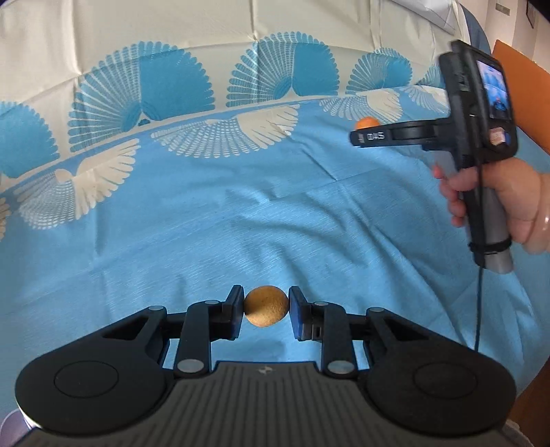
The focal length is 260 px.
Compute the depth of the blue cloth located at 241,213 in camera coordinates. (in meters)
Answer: The blue cloth located at 241,213 sits about 0.295 meters away.
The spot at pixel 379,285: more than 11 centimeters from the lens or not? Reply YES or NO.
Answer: YES
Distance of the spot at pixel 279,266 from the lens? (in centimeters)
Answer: It's about 25.3 centimeters away.
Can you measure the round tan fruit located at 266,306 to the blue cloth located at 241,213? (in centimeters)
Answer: Estimated: 17.7 centimeters.
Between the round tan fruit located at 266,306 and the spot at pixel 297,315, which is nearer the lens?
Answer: The spot at pixel 297,315, I think.
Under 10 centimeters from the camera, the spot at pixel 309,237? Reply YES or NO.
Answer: NO
